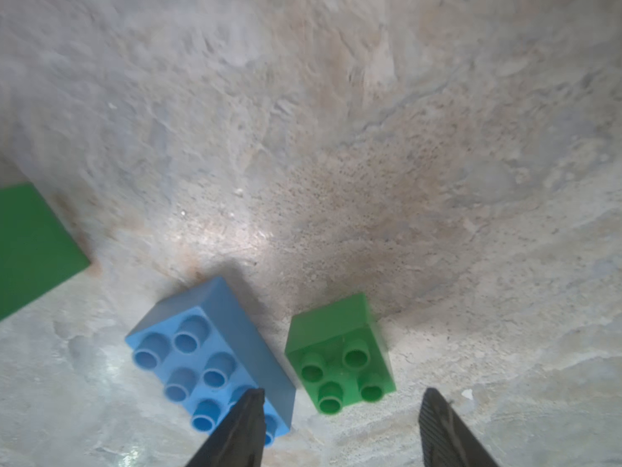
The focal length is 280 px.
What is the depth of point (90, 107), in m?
0.09
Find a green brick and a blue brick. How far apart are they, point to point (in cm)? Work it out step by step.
Green brick: pixel (336, 354), depth ≈ 9.6 cm
Blue brick: pixel (194, 340), depth ≈ 9.6 cm
Offset across the image ≈ 4.9 cm
Depth offset = 9.6 - 9.6 = 0.0 cm
Total distance = √(offset across the image² + depth offset²) = √(4.9² + 0.0²) = 4.9 cm
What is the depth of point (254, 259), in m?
0.11
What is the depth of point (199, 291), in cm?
10.4
